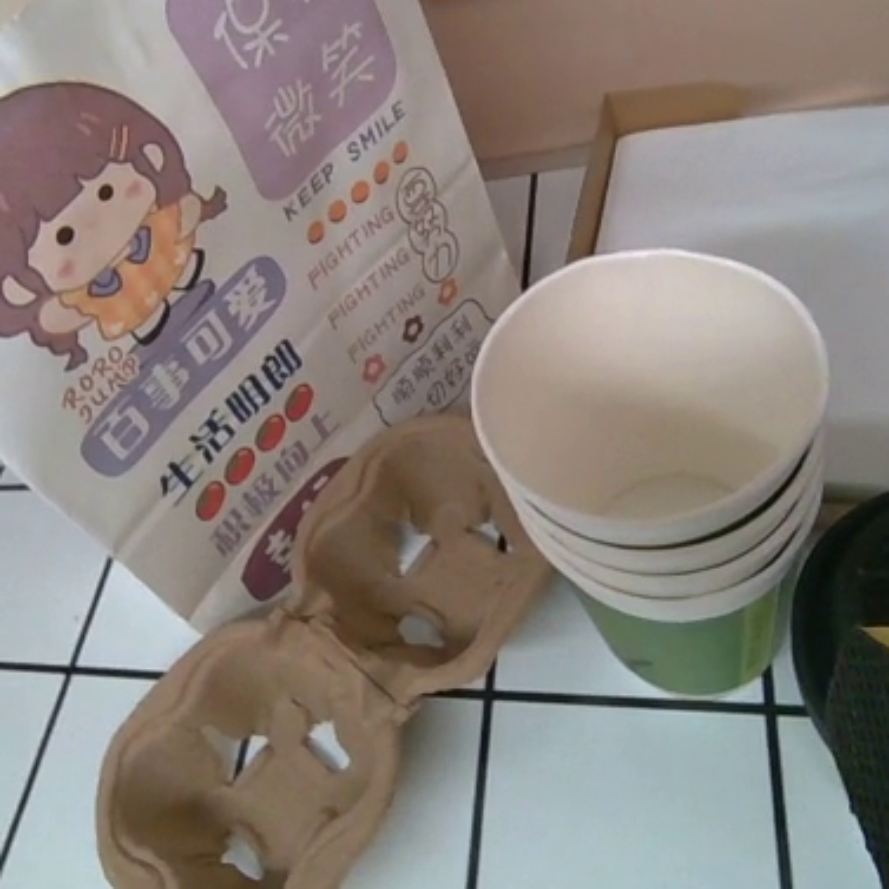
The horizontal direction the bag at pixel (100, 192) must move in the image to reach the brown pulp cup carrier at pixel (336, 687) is right.
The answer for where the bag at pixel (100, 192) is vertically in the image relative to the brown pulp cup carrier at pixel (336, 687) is up.
